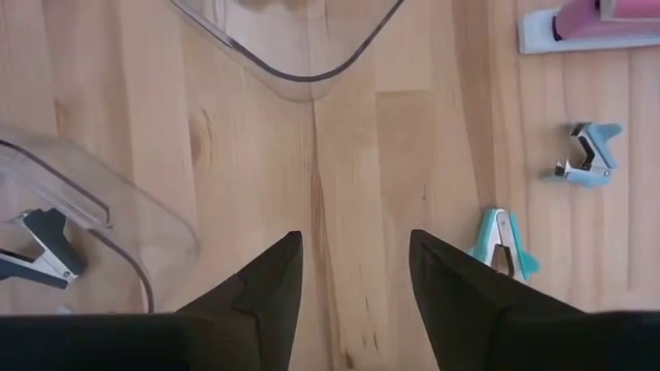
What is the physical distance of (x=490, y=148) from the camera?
0.26 m

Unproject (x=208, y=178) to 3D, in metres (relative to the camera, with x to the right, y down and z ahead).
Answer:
(-0.087, -0.007, 0.247)

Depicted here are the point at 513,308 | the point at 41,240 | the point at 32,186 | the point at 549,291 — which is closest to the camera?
the point at 513,308

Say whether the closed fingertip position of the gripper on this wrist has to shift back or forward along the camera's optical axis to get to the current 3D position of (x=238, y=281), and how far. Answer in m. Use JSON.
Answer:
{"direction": "back", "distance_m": 0.040}

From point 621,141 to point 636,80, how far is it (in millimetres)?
50

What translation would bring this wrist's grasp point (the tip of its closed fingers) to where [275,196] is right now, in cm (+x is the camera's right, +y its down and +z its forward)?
(-4.9, -1.2, 14.3)

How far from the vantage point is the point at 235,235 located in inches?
9.88

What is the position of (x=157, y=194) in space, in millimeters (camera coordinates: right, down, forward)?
(-124, 5, 245)

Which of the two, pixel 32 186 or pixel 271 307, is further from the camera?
pixel 32 186

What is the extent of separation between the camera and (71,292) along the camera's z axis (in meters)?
0.24

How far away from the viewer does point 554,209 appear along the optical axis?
0.27 m

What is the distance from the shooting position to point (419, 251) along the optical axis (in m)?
0.10

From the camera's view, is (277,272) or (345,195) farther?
(345,195)

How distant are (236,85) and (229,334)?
0.23 metres

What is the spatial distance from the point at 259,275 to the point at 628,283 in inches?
13.50

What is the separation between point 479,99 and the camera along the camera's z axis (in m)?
0.26

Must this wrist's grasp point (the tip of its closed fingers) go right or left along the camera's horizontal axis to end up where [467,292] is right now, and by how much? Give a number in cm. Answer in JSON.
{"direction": "right", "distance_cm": 2.0}

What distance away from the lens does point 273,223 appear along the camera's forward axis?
0.25 metres

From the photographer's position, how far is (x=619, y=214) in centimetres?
27.4

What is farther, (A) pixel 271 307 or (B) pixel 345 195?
(B) pixel 345 195

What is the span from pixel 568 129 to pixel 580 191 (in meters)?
0.05

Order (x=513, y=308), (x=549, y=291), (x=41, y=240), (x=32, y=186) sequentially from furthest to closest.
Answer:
1. (x=549, y=291)
2. (x=32, y=186)
3. (x=41, y=240)
4. (x=513, y=308)

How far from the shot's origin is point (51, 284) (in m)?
0.23

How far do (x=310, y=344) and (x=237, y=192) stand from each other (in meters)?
0.13

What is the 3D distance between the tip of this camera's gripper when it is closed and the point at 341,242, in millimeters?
150

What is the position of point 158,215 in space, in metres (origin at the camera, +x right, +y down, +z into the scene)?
(-0.124, 0.021, 0.246)

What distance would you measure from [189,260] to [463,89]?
0.25m
